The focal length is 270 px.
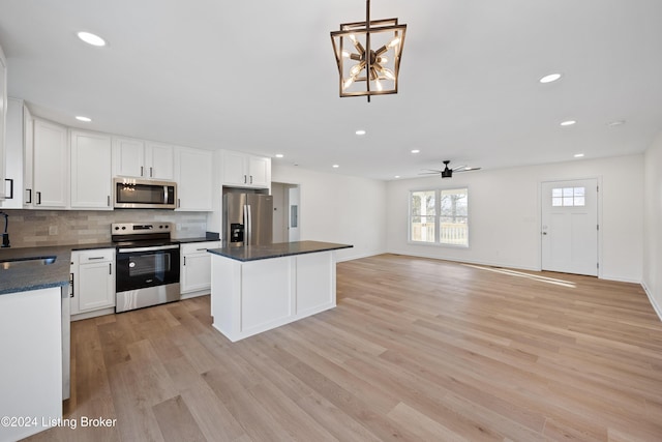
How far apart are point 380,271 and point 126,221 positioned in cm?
486

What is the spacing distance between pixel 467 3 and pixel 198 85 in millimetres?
2083

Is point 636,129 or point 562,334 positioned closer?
point 562,334

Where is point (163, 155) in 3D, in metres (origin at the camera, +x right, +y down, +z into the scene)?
(-2.56, -1.00, 4.09)

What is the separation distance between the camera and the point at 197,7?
1.45 m

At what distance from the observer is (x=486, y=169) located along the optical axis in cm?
668

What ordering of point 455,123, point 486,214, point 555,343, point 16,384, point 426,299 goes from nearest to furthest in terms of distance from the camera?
point 16,384 → point 555,343 → point 455,123 → point 426,299 → point 486,214

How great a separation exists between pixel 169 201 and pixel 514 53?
4.45 metres

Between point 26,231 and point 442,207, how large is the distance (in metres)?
8.31

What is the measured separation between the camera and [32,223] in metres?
3.34

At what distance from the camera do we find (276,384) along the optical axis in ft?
6.85

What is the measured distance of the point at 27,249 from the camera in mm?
3143

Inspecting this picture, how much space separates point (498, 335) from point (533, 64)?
8.54ft

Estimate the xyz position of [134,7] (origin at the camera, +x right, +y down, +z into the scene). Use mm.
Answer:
(-1064, -1157, 1447)

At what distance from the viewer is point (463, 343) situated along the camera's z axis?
9.03 feet

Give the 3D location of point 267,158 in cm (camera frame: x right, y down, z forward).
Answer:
(-122, -119, 510)

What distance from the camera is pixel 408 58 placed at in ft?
6.27

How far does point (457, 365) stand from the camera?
7.70 ft

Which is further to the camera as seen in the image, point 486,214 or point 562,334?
point 486,214

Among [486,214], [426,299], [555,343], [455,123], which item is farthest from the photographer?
[486,214]

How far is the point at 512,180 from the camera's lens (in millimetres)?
6461

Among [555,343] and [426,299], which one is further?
[426,299]

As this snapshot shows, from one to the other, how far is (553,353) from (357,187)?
19.8 feet
